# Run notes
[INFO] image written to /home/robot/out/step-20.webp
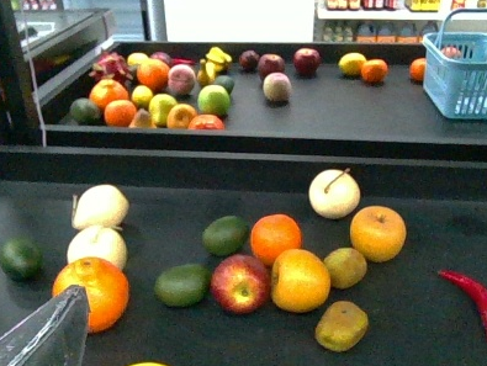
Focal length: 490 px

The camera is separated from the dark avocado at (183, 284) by 683mm.
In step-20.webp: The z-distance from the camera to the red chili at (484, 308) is 650mm.
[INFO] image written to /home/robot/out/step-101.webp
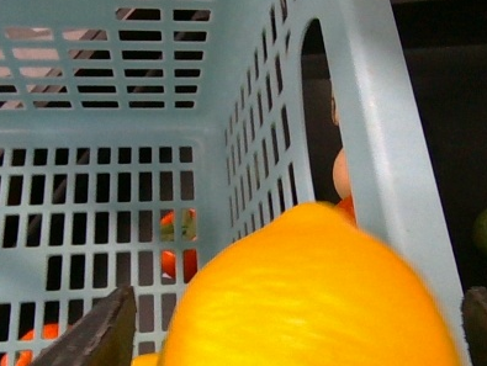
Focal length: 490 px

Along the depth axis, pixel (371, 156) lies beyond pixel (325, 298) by 49mm.
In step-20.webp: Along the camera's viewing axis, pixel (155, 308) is 698mm out.
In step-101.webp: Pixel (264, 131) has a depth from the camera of 247mm.
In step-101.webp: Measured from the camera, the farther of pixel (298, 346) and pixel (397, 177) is pixel (397, 177).
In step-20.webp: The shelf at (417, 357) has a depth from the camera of 605mm.
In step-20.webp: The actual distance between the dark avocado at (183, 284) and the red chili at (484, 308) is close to 412mm.
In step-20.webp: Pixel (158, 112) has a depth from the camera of 1254mm.
